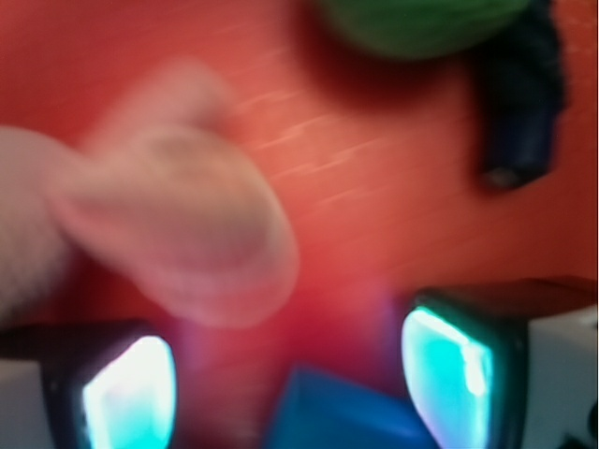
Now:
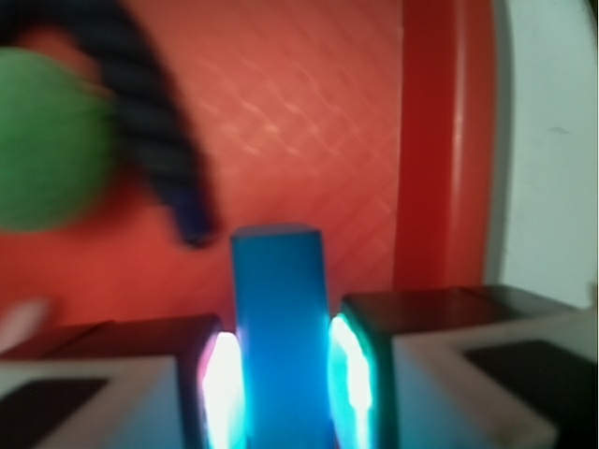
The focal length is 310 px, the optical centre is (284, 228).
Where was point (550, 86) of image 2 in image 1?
out of view
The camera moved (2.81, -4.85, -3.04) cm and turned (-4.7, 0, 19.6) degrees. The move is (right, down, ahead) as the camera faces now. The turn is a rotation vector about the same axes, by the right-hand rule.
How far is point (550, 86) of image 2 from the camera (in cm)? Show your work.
In image 1: out of view, so can't triangulate
Estimated depth ≈ 9.9 cm
